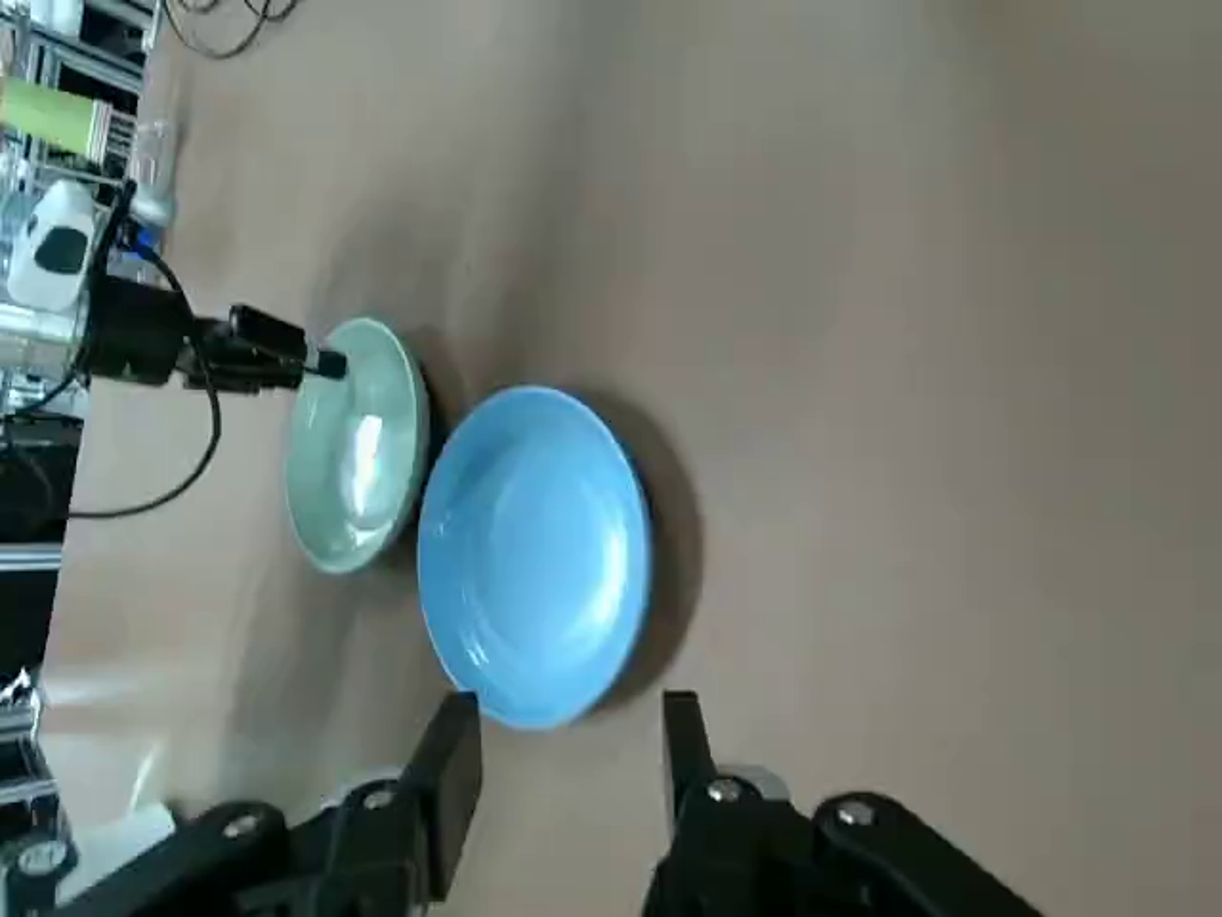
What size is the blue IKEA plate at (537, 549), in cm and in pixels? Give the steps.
Actual size: about 19.5 cm
Edges: (534, 388), (534, 728)
Apparent size = 728 - 388 = 340 px
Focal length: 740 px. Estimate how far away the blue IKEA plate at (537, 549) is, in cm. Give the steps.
Distance = focal length * actual size / apparent size = 740 * 19.5 / 340 = 42.4 cm
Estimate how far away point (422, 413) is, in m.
0.52
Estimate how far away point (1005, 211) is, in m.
0.30
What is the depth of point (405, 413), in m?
0.56
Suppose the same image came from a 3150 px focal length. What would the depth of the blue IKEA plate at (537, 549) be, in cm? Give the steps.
Distance = focal length * actual size / apparent size = 3150 * 19.5 / 340 = 180.7 cm
